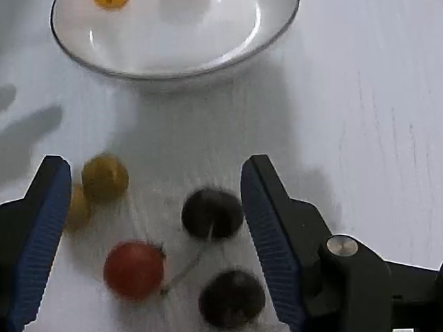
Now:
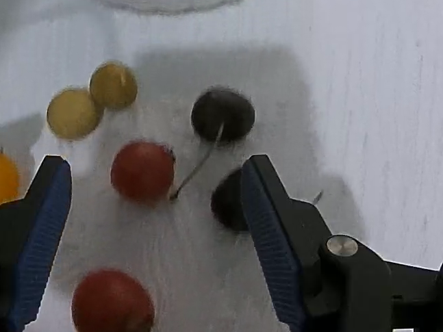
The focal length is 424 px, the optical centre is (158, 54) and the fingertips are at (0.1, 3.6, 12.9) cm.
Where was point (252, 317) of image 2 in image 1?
out of view
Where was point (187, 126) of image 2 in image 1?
[178, 220]
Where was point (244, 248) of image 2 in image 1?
out of view
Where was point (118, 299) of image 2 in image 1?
out of view
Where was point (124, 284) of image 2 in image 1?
out of view
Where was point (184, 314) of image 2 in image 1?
out of view
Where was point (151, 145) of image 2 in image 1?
[143, 246]
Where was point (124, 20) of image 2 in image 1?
[117, 100]
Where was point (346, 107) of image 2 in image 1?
[338, 199]
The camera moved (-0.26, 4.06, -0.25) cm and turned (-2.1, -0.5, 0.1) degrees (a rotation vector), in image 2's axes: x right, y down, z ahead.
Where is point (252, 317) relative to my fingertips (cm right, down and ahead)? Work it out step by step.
In image 1: out of view, so can't triangulate
Estimated depth ≈ 13.8 cm
Right of the camera ≈ 3.7 cm
Down from the camera ≈ 10.2 cm
Offset = (right, down, depth) − fingertips = (3.7, 10.2, 13.8) − (0.1, 3.6, 12.9) = (3.6, 6.6, 0.9) cm
Between the fingers? no
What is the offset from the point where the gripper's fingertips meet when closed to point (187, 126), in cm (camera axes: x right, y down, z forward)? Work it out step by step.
In image 1: (178, 220)
Lens distortion: too large to triangulate
Estimated depth ≈ 20.9 cm
Right of the camera = (x − centre x) × depth ÷ focal length = (187 − 158) × 20.9 ÷ 424 = 1.4 cm
Down from the camera = (y − centre y) × depth ÷ focal length = (126 − 54) × 20.9 ÷ 424 = 3.5 cm
Offset = (right, down, depth) − fingertips = (1.4, 3.5, 20.9) − (0.1, 3.6, 12.9) = (1.3, -0.1, 8.0) cm
Between the fingers? no
